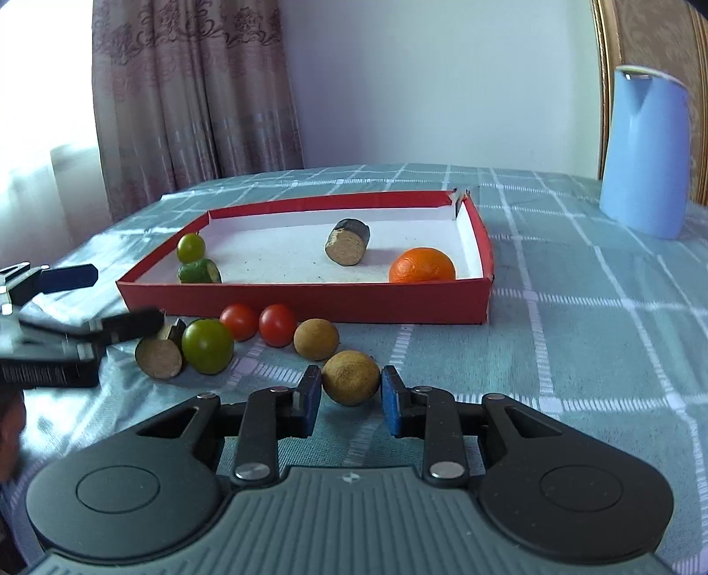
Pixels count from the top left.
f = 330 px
(1) First claim: the shallow red-rimmed box lid is not nearer the camera than the brown round fruit at pixel (350, 376). Second claim: the brown round fruit at pixel (350, 376) is not nearer the camera than the shallow red-rimmed box lid. Which is accurate, the second claim or the first claim?
(A) the second claim (B) the first claim
Solution: B
(2) Suppose the image were accidentally flipped horizontally. Would the shallow red-rimmed box lid then show up to the left or right of the green fruit at pixel (207, 340)?
(A) left (B) right
Solution: A
(3) If the lens is focused on the shallow red-rimmed box lid, should I tell the photographer to turn the focus nearer or farther to sharpen the brown round fruit at pixel (350, 376)?
(A) nearer (B) farther
Solution: A
(4) In the camera view, does sliding the brown round fruit at pixel (350, 376) away from the green fruit at pixel (207, 340) mean moving it right or left?
(A) right (B) left
Solution: A
(5) When swapping the brown round fruit at pixel (350, 376) and the shallow red-rimmed box lid, which object travels toward the left of the frame: the brown round fruit at pixel (350, 376) or the shallow red-rimmed box lid?
(A) the brown round fruit (B) the shallow red-rimmed box lid
Solution: B
